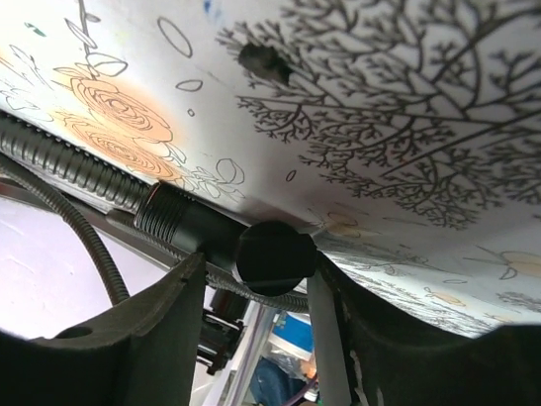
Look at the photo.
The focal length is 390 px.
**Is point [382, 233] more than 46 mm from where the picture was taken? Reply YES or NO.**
YES

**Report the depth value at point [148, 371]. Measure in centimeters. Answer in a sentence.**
From the viewpoint of this photo, point [148, 371] is 7.0 cm away.

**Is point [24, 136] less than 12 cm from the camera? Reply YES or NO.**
NO

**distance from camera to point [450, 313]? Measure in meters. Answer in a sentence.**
Point [450, 313] sits 0.172 m from the camera.

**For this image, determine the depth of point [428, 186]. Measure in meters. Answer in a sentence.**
Looking through the camera, point [428, 186] is about 0.066 m away.

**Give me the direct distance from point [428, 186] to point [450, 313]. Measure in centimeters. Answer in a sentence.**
Taking depth into account, point [428, 186] and point [450, 313] are 12.9 cm apart.

